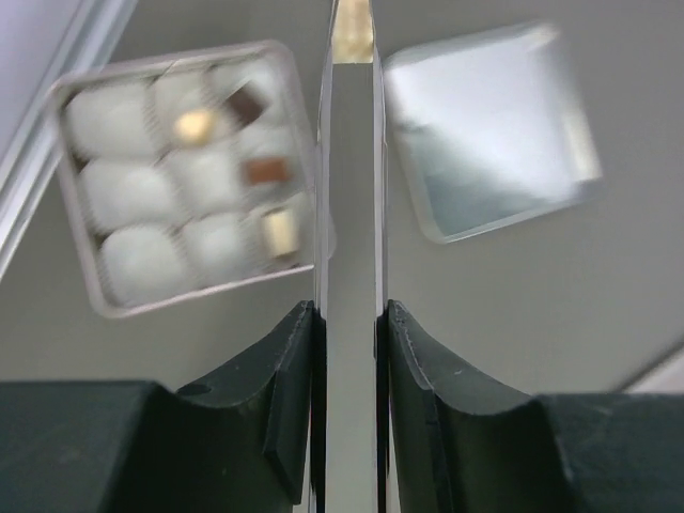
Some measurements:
<question>Can you estimate how far the pink box at (139, 263) is from the metal lid at (486, 128)? Round it.</question>
<answer>about 0.35m</answer>
<question>How far does the pink box at (139, 263) lie from the point of view of this shot? Round it.</question>
<answer>about 0.35m</answer>
<question>How far is pixel (18, 26) from me, looking through this camera? Round it.</question>
<answer>about 0.34m</answer>
<question>Pixel (18, 26) is how far from pixel (180, 111)? Round it.</question>
<answer>about 0.15m</answer>
<question>Work out which of pixel (414, 341) and the metal lid at (486, 128) is closer to the camera.</question>
<answer>pixel (414, 341)</answer>
<question>Could you tell me how far apart pixel (518, 202) and pixel (414, 203) really are? Round it.</question>
<answer>about 0.11m</answer>
<question>What's nearer the camera in this picture, pixel (180, 111) or pixel (243, 370)?</question>
<answer>pixel (243, 370)</answer>
<question>please estimate depth for pixel (518, 202)
Round it.</question>
<answer>about 0.42m</answer>
